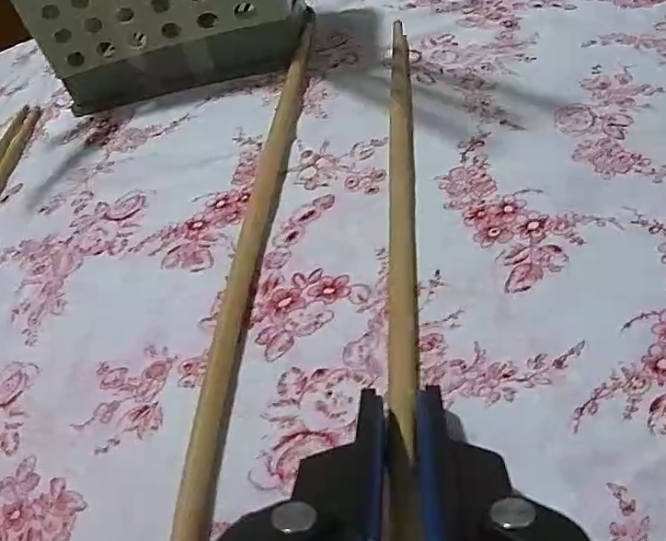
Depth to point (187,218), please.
0.197 metres.
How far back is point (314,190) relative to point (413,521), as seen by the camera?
0.074 metres.
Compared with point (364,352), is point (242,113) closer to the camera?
Nope.
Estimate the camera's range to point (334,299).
0.160 metres.
